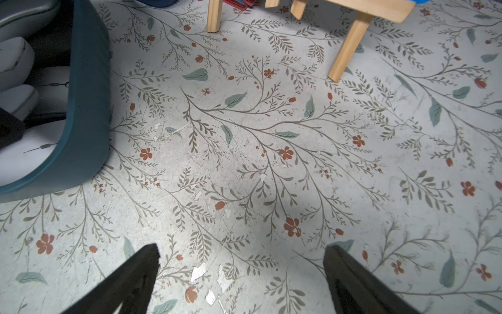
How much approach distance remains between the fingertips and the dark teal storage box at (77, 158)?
Roughly 7.0cm

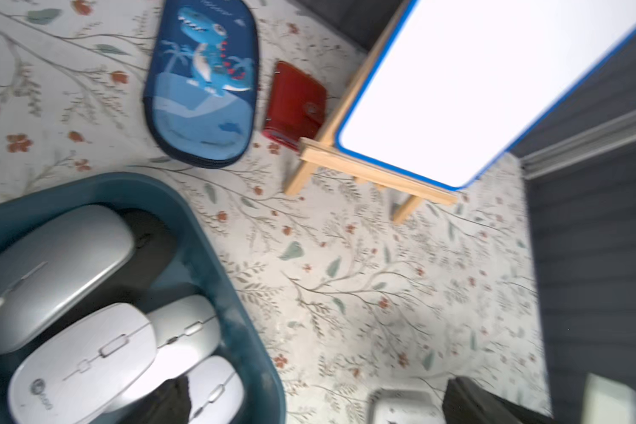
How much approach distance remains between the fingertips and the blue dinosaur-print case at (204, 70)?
Roughly 27.4cm

